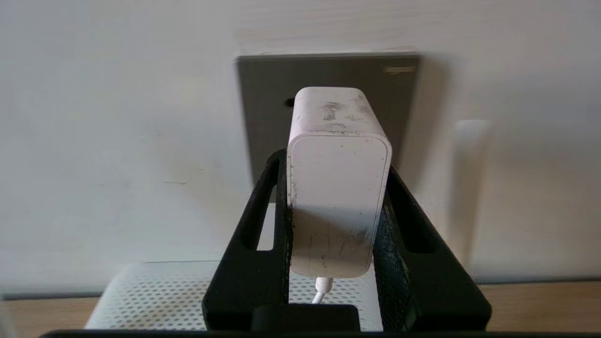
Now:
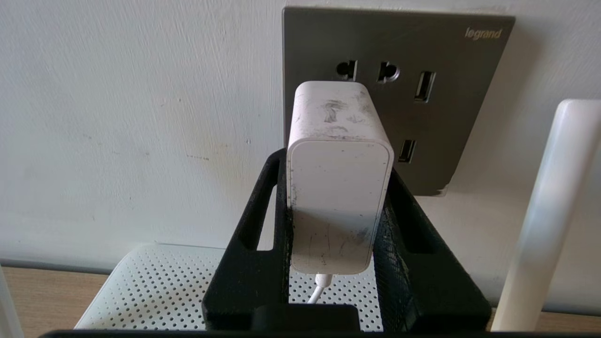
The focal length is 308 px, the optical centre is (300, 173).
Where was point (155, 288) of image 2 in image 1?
[147, 303]
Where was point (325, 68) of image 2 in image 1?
[275, 103]
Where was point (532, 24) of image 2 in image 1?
[437, 58]
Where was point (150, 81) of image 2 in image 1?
[128, 122]
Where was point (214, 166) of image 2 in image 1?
[191, 189]
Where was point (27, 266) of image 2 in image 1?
[15, 298]
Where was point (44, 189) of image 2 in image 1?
[31, 224]
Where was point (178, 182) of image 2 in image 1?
[159, 206]
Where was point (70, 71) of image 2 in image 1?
[54, 118]
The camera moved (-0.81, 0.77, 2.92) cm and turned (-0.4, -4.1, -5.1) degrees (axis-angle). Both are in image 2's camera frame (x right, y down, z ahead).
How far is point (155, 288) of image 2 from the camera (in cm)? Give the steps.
Match in image 1: (147, 303)
Lens distortion: small
Corrected for the turn = (147, 303) rotated by (0.4, 4.1, 5.1) degrees = (164, 284)
Parallax in x = 164 − 155 = 9 px, too small to triangulate
Depth by eye ≈ 20.2 cm
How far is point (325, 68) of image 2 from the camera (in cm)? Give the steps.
Match in image 1: (275, 103)
Lens distortion: small
Corrected for the turn = (275, 103) rotated by (0.4, 4.1, 5.1) degrees = (303, 100)
Parallax in y = 100 − 68 = 32 px
Pixels from centre = 100 − 173 = -73 px
Depth = (focal length × move down − pixels from centre × move ahead) ÷ parallax = (308 × 0.77 − (-73) × 2.92) ÷ 32 = (237.16 − (-213.16)) ÷ 32 = 450.32 ÷ 32 = 14.1 cm
